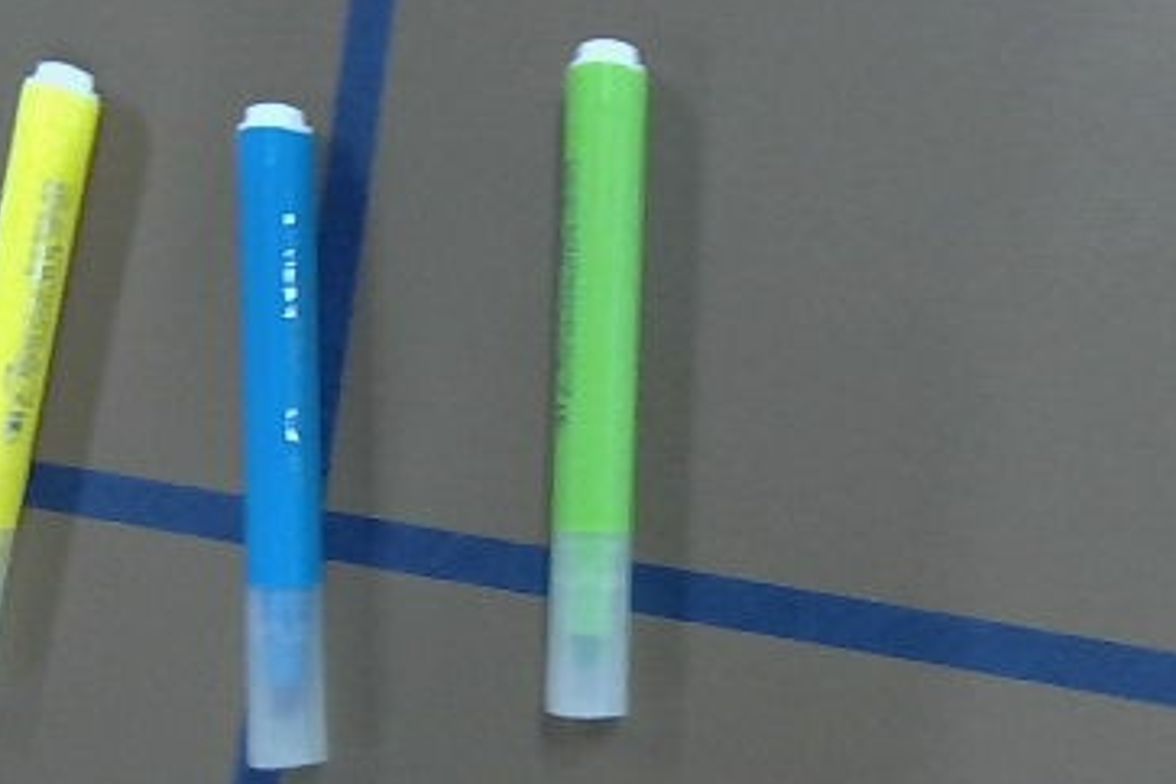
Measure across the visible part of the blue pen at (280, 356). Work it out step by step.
Actual span ≈ 12.8 cm
Edges: (277, 104), (287, 765)
Apparent span = √((287 - 277)² + (765 - 104)²) = 661 px
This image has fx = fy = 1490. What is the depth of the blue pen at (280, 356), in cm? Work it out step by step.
Depth = focal length × actual span / apparent span = 1490 × 12.8 / 661 = 28.9 cm
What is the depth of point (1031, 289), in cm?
27.7
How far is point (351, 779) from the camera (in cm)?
28.7
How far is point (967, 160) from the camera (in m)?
0.280
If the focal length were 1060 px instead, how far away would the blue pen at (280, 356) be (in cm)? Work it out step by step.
Depth = focal length × actual span / apparent span = 1060 × 12.8 / 661 = 20.5 cm
